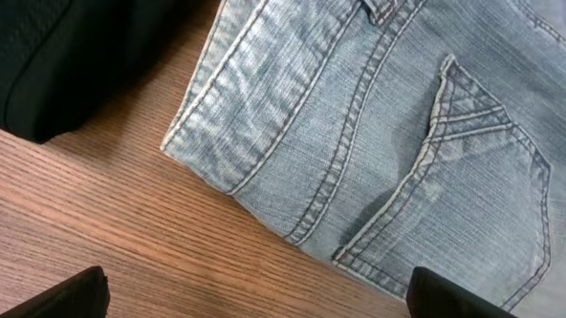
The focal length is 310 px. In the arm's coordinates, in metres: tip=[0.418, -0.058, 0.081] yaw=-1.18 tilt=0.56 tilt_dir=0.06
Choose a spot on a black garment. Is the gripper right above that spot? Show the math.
Black garment: pixel (48, 53)
Spot straight below the gripper: (227, 240)
Gap right in the image ≈ -0.080 m
Gap up in the image ≈ 0.083 m
Image right, in the arm's axes = (cos(yaw), sin(yaw)) = (cos(-1.18), sin(-1.18)) = (0.381, -0.925)
Image up, in the arm's axes = (-sin(yaw), cos(yaw)) = (0.925, 0.381)
Move = gap right × image right + gap up × image up = -0.080 × (0.381, -0.925) + 0.083 × (0.925, 0.381) = (0.046, 0.106) m
New position = tip + move = (0.418, -0.058) + (0.046, 0.106) = (0.464, 0.048) m
Distance to move = √(0.046² + 0.106²) = 0.116 m
Lined up (within 0.02 m)? 0.116 ≥ 0.02, so no
